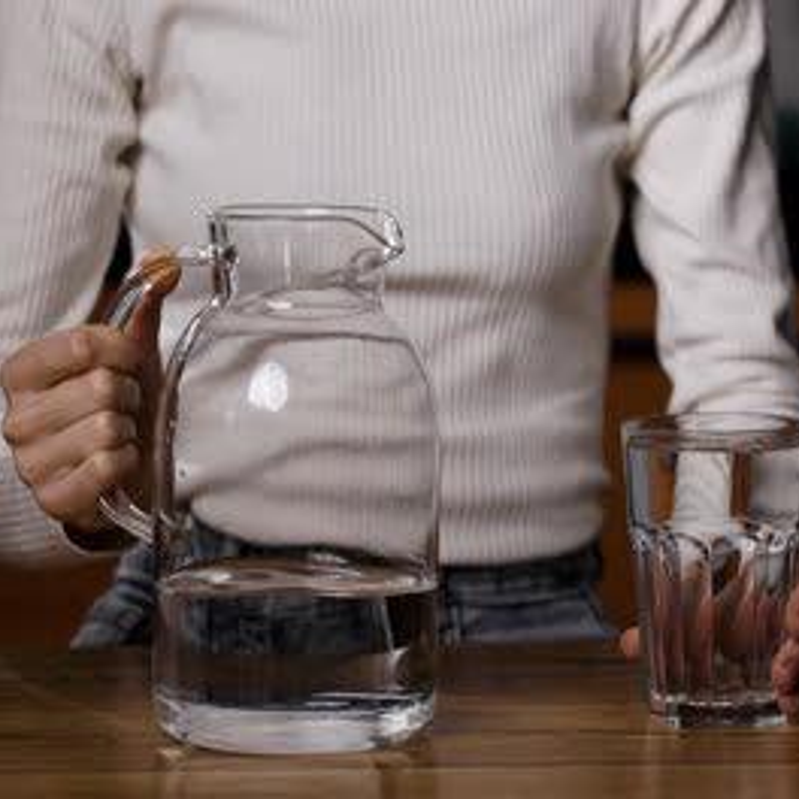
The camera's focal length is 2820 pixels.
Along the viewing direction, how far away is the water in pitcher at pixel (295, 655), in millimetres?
About 1184 mm from the camera.
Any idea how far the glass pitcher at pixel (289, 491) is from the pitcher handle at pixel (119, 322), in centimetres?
15.4 cm or so.
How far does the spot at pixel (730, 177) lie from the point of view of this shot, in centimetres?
About 179.7 cm.
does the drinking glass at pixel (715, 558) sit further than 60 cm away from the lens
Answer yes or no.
yes
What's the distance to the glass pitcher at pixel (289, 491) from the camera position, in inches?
Roughly 47.0 in from the viewpoint.
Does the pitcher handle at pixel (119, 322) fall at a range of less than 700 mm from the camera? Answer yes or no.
no
